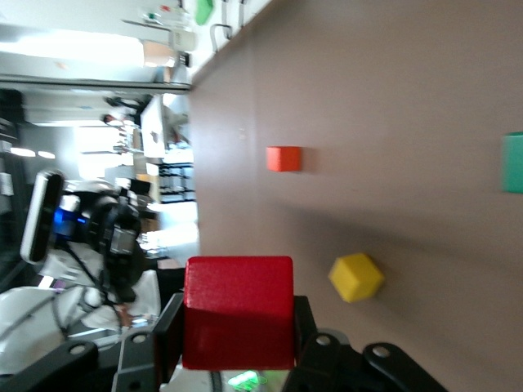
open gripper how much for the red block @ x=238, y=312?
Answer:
0.049 m
